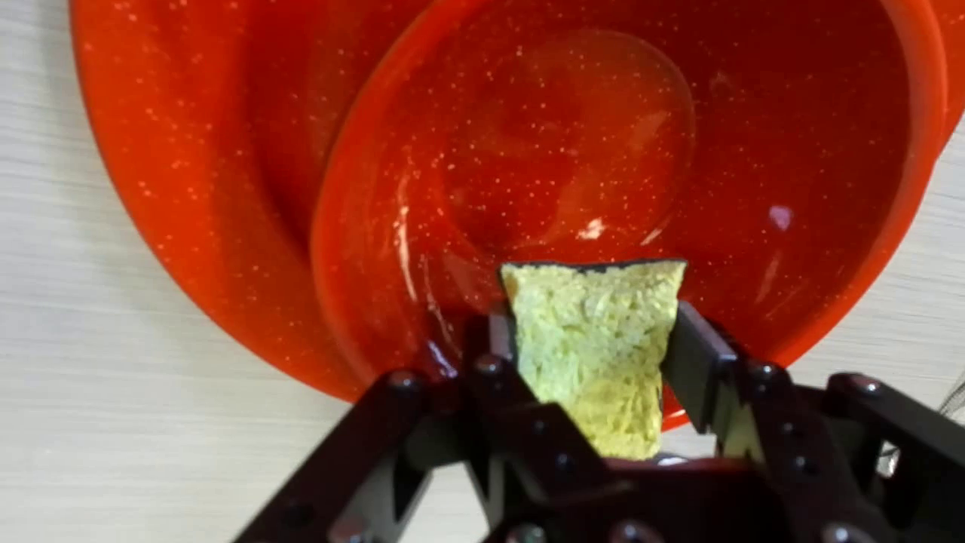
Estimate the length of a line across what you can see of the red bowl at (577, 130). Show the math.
True span ≈ 16.3 cm
Edges: (322, 189), (923, 189)
Apparent span = 923 - 322 = 601 px
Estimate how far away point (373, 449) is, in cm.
9.9
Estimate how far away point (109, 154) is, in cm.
14.9
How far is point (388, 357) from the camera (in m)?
0.166
